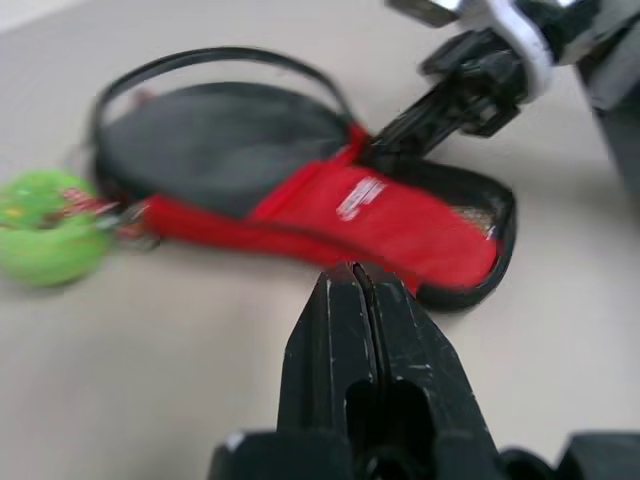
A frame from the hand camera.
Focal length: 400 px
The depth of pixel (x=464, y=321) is 20.0 cm.
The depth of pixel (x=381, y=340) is 6.6 cm.
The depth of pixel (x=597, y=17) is 21.4 cm.
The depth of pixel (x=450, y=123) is 23.7 cm.
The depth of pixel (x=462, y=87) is 22.3 cm.
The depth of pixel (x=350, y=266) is 8.7 cm.
